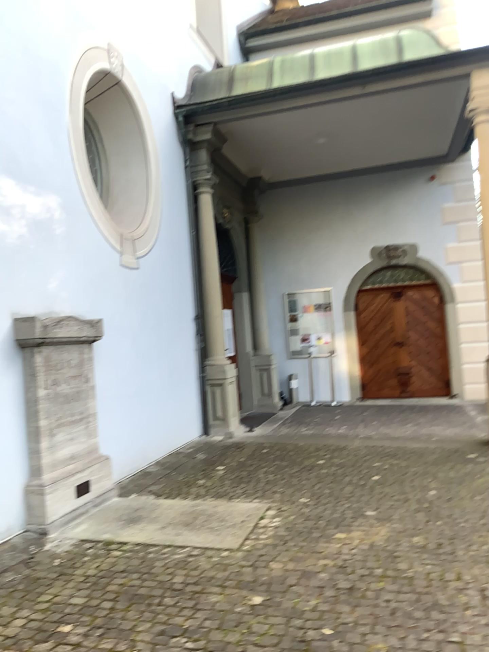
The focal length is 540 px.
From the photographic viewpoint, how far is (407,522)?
3758 mm

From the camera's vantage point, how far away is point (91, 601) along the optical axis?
2.90 meters

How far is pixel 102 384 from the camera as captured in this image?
466 centimetres

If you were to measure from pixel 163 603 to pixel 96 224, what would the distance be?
326 centimetres

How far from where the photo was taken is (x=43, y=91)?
4.23 metres

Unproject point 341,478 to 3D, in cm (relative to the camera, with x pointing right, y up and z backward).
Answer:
(88, -144, -488)

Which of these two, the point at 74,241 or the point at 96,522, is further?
the point at 74,241

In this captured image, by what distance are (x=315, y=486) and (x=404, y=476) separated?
844 mm

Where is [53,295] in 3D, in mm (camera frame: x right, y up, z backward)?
(-1513, 187, -4309)

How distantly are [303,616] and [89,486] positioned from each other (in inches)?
86.9

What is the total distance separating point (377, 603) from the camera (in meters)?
2.65

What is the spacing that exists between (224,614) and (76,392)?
2254mm

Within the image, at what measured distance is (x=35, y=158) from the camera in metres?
4.26

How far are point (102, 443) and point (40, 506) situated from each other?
0.77 m

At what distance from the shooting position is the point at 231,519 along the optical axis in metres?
4.02

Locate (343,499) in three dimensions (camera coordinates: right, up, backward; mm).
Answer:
(803, -1442, -4324)

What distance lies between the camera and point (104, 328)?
16.0 feet

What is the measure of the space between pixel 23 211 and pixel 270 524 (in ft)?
9.70

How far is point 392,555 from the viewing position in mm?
3230
